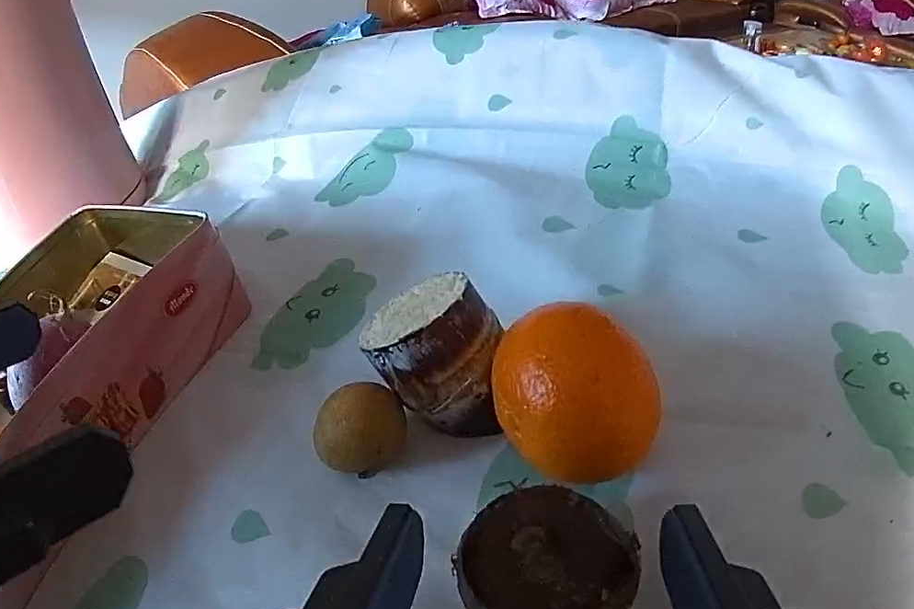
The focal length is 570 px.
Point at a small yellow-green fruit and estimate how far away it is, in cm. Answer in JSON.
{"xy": [359, 439], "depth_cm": 14.9}
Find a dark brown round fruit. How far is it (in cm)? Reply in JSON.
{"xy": [546, 580], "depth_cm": 11.1}
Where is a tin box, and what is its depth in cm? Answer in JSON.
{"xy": [163, 327], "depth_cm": 17.9}
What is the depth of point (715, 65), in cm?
26.6
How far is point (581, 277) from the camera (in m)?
0.21
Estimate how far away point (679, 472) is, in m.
0.15
